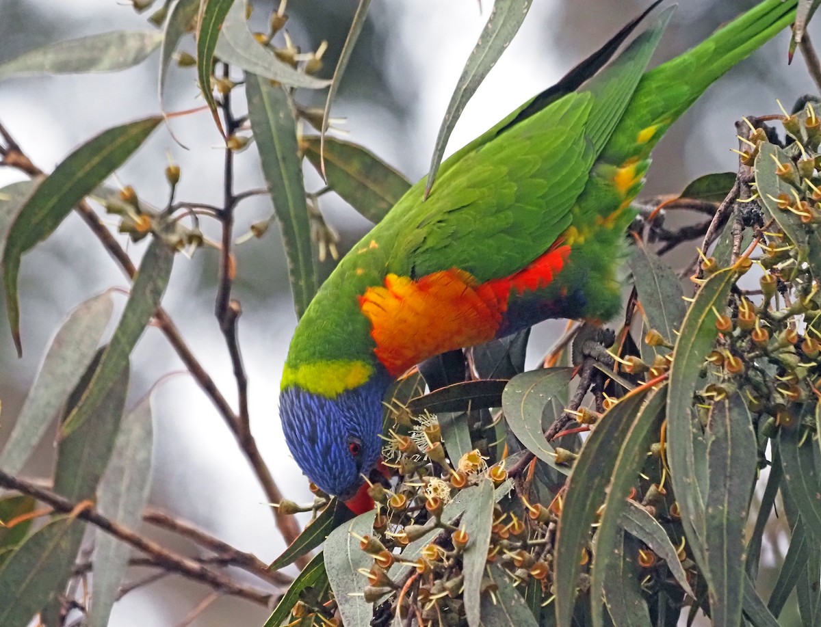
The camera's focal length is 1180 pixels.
How far back from the lens is the thin twig at pixel x=217, y=546?
Answer:
I'd say 19.6 inches.
The thin twig at pixel x=217, y=546 from the green leaf at pixel x=681, y=404, distance?
Answer:
I'd say 9.2 inches.
How far would I have to move to get from the spot at x=356, y=279 to the spot at x=332, y=469 in a straight line?
Answer:
Roughly 3.4 inches.
